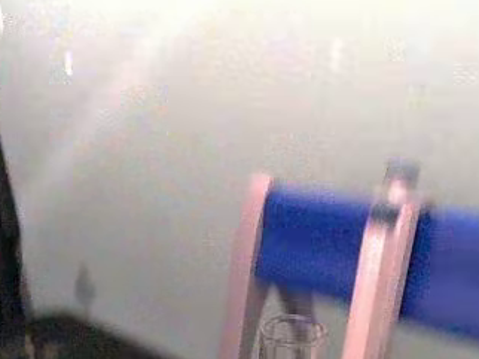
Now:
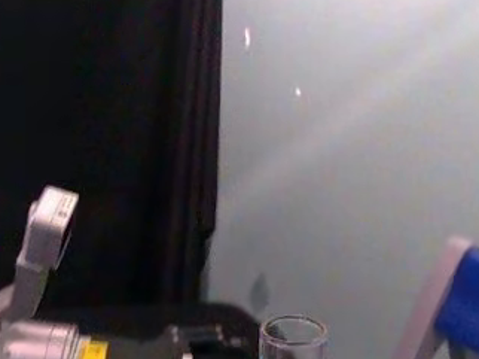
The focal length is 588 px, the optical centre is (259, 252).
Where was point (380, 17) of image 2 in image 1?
out of view
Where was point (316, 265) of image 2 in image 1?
[134, 242]
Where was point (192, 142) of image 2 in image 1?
out of view
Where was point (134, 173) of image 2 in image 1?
out of view
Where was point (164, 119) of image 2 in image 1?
out of view
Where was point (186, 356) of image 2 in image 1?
out of view
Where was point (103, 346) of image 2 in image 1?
out of view
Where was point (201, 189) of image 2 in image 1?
out of view
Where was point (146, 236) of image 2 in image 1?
out of view
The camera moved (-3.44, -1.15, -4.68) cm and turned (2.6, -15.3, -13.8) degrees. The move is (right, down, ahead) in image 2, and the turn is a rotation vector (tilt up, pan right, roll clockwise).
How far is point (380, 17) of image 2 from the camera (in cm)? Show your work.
Match in image 1: out of view, so can't triangulate
Depth ≈ 69.4 cm
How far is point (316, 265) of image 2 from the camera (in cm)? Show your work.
Match in image 1: (134, 242)
Lens distortion: small
Without the rotation = (134, 242) rotated by (-2.6, 15.3, 13.8) degrees = (294, 258)
Shift in x = 294 - 316 = -22 px
Pixels from centre = 294 - 259 = 35 px
Depth = (focal length * move right - pixels from centre * move ahead) / shift = (588 * (-3.44) - 35 * (-4.68)) / (-22) = (-2022.72 - (-163.8)) / (-22) = -1858.92 / (-22) = 84.5 cm
